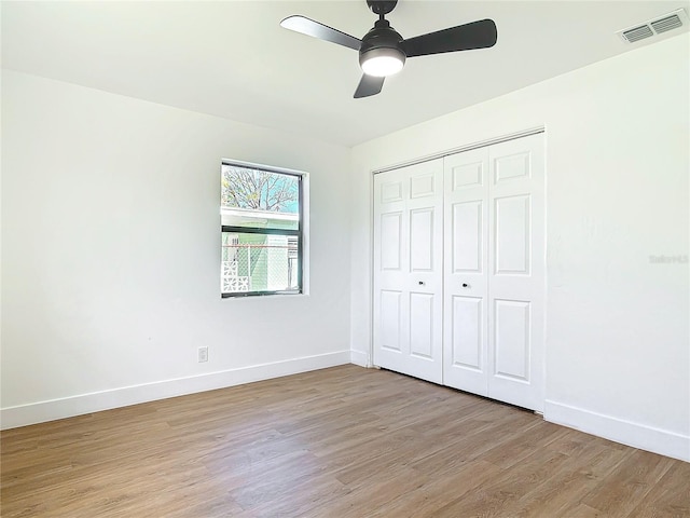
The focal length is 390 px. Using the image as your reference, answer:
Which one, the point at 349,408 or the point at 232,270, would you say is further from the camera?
the point at 232,270

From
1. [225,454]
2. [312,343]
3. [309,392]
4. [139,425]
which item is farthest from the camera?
[312,343]

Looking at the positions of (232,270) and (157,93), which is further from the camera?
(232,270)

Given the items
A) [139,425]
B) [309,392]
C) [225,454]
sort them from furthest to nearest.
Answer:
1. [309,392]
2. [139,425]
3. [225,454]

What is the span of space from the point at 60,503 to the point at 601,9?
3607mm

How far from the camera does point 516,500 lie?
188cm

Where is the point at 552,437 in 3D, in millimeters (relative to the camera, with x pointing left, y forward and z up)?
(-1342, 2547, -1154)

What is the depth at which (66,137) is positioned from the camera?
115 inches

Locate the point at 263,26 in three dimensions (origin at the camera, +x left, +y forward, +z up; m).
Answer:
(0.45, 2.18, 1.29)

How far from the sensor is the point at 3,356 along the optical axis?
2.69m

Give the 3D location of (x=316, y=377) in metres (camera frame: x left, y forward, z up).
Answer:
(0.28, 3.91, -1.17)

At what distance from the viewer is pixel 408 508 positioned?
1.81 meters

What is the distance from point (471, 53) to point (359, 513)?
2.63m

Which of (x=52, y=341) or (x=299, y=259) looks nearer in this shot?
(x=52, y=341)

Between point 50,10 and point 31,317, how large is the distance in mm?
1972

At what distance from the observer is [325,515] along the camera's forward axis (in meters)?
1.75

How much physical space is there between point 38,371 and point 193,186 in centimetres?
180

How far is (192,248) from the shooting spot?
3441 mm

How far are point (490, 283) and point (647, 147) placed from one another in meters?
1.38

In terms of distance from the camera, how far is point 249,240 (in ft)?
12.6

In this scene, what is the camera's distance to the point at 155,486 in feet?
6.53

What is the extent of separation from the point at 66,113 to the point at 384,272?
9.98 feet

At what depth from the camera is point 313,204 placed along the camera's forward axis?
13.8ft
